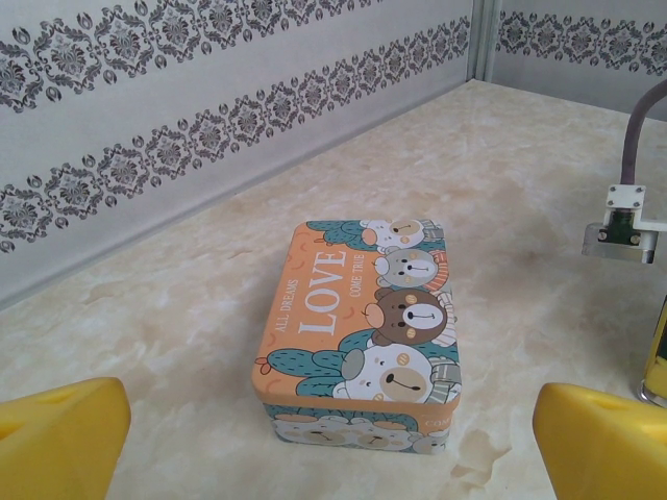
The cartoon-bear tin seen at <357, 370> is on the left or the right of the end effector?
right
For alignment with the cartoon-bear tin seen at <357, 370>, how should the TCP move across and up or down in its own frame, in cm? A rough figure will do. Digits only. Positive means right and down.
[2, 10]
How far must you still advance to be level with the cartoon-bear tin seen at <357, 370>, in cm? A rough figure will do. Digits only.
13
